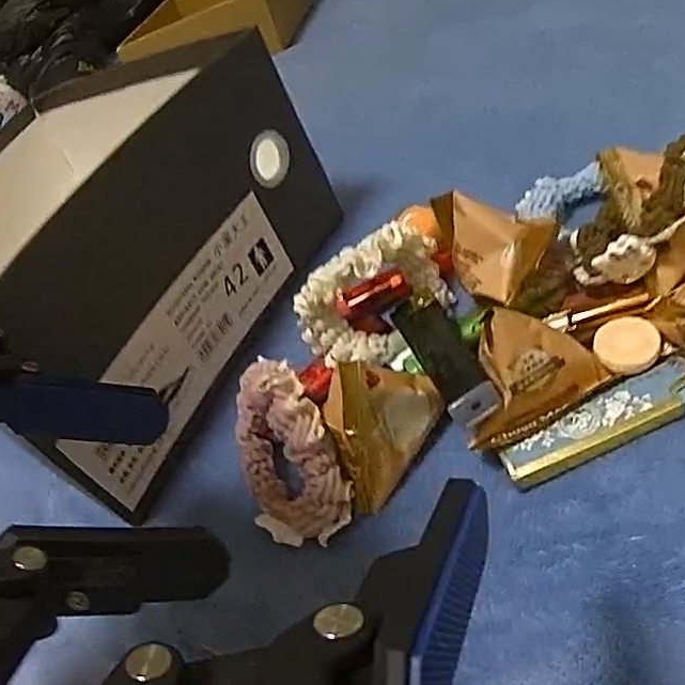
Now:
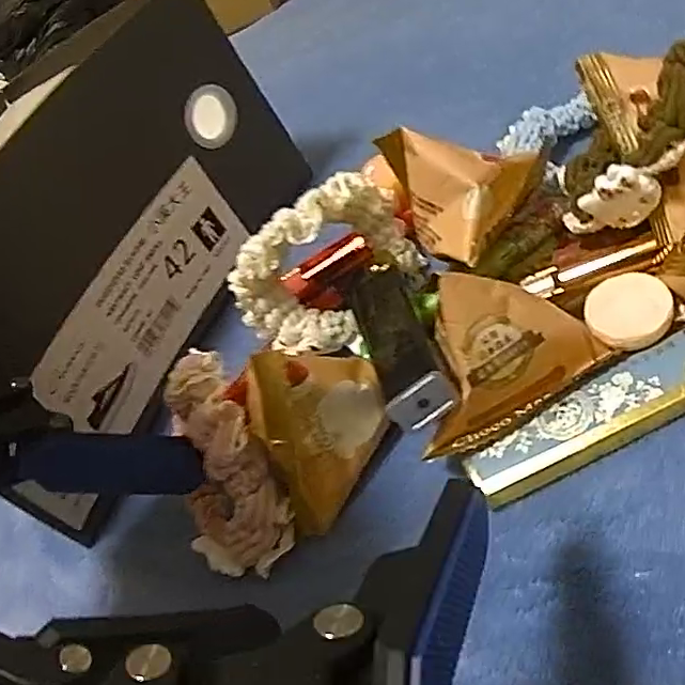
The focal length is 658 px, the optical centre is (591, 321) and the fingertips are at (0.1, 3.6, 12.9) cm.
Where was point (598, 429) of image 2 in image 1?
[604, 432]
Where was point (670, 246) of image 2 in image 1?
[660, 298]
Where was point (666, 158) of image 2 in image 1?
[662, 233]
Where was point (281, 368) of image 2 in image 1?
[362, 374]
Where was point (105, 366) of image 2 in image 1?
[169, 366]
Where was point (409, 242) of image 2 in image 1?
[443, 281]
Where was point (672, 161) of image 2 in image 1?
[667, 236]
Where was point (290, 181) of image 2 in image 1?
[327, 220]
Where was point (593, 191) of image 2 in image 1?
[604, 254]
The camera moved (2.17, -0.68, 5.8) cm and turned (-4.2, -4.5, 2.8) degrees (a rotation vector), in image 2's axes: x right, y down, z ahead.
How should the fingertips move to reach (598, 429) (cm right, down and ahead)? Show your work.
In image 1: (604, 432)
Lens distortion: small
With the camera's turn undone = (604, 432) rotated by (4.2, 4.5, -2.8) degrees = (660, 381)
Shift in x = 660 - 598 = 62 px
Pixels from centre = 660 - 591 = 69 px
Depth = (focal length * move right - pixels from centre * move ahead) / shift = (658 * 2.17 - 69 * 5.8) / 62 = (1427.86 - 400.2) / 62 = 1027.66 / 62 = 16.6 cm
Right of the camera = (x - centre x) * depth / focal length = (598 - 591) * 16.6 / 658 = 0.2 cm
Down from the camera = (y - centre y) * depth / focal length = (429 - 321) * 16.6 / 658 = 2.7 cm
Offset = (right, down, depth) - fingertips = (0.2, 2.7, 16.6) - (0.1, 3.6, 12.9) = (0.1, -0.9, 3.7) cm
Between the fingers? no
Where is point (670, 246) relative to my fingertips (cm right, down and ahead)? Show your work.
In image 1: (660, 298)
Lens distortion: small
With the camera's turn undone = (660, 298) rotated by (4.2, 4.5, -2.8) degrees = (711, 244)
Shift in x = 711 - 670 = 41 px
Pixels from centre = 711 - 591 = 120 px
Depth = (focal length * move right - pixels from centre * move ahead) / shift = (658 * 2.17 - 120 * 5.8) / 41 = (1427.86 - 696) / 41 = 731.86 / 41 = 17.9 cm
Right of the camera = (x - centre x) * depth / focal length = (670 - 591) * 17.9 / 658 = 2.1 cm
Down from the camera = (y - centre y) * depth / focal length = (246 - 321) * 17.9 / 658 = -2.0 cm
Offset = (right, down, depth) - fingertips = (2.1, -2.0, 17.9) - (0.1, 3.6, 12.9) = (2.0, -5.6, 5.0) cm
Between the fingers? no
